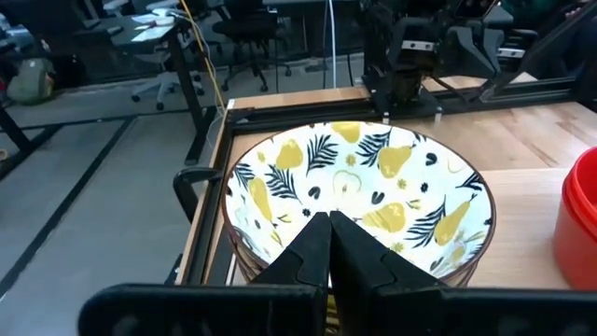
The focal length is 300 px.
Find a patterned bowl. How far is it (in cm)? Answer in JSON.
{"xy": [367, 169], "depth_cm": 18.1}
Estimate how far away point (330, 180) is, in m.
0.183
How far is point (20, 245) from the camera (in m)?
1.765
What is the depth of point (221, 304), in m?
0.036
